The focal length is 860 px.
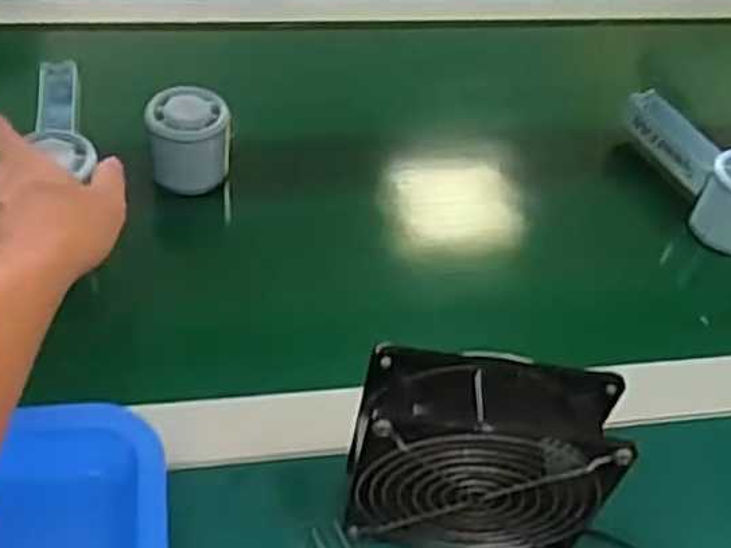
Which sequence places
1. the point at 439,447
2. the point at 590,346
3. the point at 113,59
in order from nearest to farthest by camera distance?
the point at 439,447, the point at 590,346, the point at 113,59

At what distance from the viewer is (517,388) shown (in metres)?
0.398

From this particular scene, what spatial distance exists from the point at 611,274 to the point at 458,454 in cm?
39.7

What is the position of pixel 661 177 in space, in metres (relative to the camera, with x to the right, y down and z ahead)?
(0.237, -0.078, 0.698)

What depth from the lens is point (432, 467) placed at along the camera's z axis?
1.295 feet

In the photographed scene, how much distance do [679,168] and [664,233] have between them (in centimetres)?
5.4

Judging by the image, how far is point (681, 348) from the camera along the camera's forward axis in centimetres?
69.1

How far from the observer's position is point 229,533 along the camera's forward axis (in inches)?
17.81

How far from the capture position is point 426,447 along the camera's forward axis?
38.3cm

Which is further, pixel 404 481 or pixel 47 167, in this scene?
pixel 47 167

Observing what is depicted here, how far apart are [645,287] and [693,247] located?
5.4 centimetres

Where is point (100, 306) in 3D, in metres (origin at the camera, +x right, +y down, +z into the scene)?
(-0.194, 0.024, 0.617)

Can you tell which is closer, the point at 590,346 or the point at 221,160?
the point at 221,160

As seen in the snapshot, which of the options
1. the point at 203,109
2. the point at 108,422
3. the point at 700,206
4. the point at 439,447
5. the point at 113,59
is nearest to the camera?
the point at 439,447

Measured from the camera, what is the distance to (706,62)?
3.642 feet

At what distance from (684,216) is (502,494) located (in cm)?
36.2

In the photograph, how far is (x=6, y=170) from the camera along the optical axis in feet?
1.509

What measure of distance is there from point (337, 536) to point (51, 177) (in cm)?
24.5

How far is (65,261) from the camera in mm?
419

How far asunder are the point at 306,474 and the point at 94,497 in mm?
113

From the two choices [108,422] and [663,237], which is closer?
[108,422]

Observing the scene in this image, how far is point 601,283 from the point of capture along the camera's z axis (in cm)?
74.5

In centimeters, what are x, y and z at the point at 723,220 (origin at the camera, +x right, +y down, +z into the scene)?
(26.7, -4.0, 65.2)
